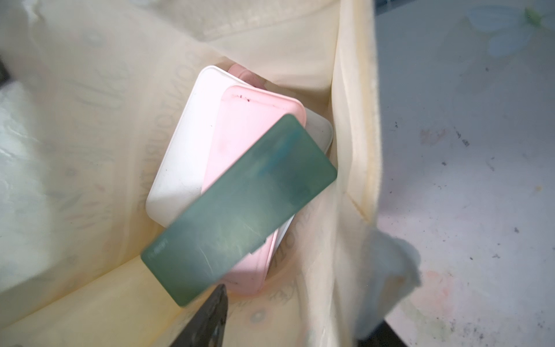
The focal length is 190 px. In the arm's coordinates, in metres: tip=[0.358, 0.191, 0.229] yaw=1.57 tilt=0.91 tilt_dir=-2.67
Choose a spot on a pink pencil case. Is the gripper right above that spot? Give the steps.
Pink pencil case: at (253, 109)
Where the gripper would land: (358, 262)
Offset right in the image: about -0.039 m
Offset up in the image: about 0.123 m
Image right, in the arm's axes = (cos(yaw), sin(yaw)) = (cos(1.57), sin(1.57)) = (0.001, 1.000)
Image up, in the arm's axes = (-sin(yaw), cos(yaw)) = (-1.000, 0.001)
Move = offset right * image right + offset up * image up = -0.039 * (0.001, 1.000) + 0.123 * (-1.000, 0.001) = (-0.123, -0.039) m
New position = tip + move = (0.358, 0.191) + (-0.123, -0.039) = (0.235, 0.152) m
Length of the move = sqrt((-0.123)^2 + (-0.039)^2) = 0.129 m
Lined up (within 0.02 m)? 0.129 >= 0.02, so no
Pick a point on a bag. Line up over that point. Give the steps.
Bag: at (105, 63)
Where the gripper would land: (358, 262)
Offset right in the image: about -0.134 m
Offset up in the image: about 0.150 m
Image right, in the arm's axes = (cos(yaw), sin(yaw)) = (cos(1.57), sin(1.57)) = (0.001, 1.000)
Image up, in the arm's axes = (-sin(yaw), cos(yaw)) = (-1.000, 0.001)
Move = offset right * image right + offset up * image up = -0.134 * (0.001, 1.000) + 0.150 * (-1.000, 0.001) = (-0.150, -0.134) m
New position = tip + move = (0.358, 0.191) + (-0.150, -0.134) = (0.208, 0.057) m
Length of the move = sqrt((-0.150)^2 + (-0.134)^2) = 0.201 m
Lined up already (within 0.02 m)? 0.201 >= 0.02, so no
